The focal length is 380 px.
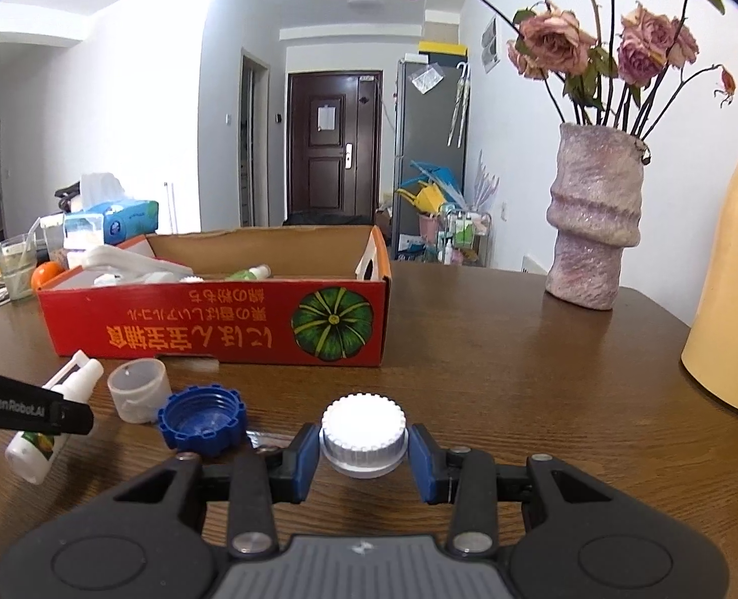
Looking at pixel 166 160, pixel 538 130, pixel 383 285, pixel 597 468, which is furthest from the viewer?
pixel 166 160

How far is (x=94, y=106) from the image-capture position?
224.5cm

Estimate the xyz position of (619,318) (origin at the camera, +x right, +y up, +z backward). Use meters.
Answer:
(0.332, -0.016, -0.418)

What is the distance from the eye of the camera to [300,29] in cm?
363.1

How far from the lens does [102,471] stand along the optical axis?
0.160m

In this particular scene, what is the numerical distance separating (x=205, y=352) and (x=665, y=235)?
2.550 feet

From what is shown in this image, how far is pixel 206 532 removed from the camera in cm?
13.6

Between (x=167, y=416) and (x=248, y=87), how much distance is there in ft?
13.094

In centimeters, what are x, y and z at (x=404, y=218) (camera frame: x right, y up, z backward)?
(28.1, 66.0, -299.1)

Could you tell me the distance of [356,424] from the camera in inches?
5.54

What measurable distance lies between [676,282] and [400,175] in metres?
2.553

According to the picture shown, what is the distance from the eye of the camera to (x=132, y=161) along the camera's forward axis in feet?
7.959

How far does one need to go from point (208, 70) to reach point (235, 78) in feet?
1.842

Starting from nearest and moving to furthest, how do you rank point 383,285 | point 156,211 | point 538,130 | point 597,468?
point 597,468 → point 383,285 → point 156,211 → point 538,130

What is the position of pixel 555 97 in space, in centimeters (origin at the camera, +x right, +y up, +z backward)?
(63.9, 72.2, -105.5)

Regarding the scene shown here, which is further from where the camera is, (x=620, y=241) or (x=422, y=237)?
(x=422, y=237)

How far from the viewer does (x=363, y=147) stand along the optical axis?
436.2 centimetres

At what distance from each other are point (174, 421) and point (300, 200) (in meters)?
4.701

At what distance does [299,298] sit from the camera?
26.0 centimetres

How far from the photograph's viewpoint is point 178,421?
0.198 metres

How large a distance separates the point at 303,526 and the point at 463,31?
3665 mm

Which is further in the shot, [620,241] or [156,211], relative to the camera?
[156,211]

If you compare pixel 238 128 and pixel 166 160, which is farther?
pixel 238 128
